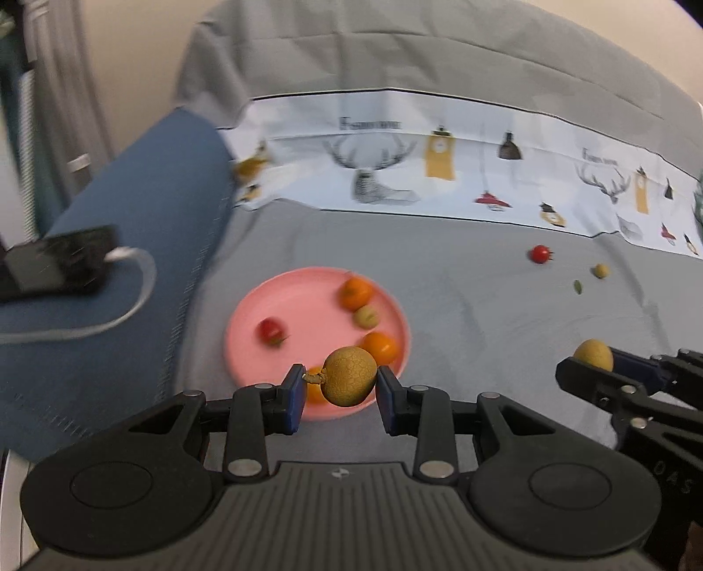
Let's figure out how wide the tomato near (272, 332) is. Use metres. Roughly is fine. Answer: 0.03 m
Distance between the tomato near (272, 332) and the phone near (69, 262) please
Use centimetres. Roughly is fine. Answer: 22 cm
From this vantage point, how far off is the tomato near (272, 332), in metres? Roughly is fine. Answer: 0.35 m
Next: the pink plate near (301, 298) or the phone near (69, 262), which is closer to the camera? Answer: The phone
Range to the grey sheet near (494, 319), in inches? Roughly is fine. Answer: 16 in
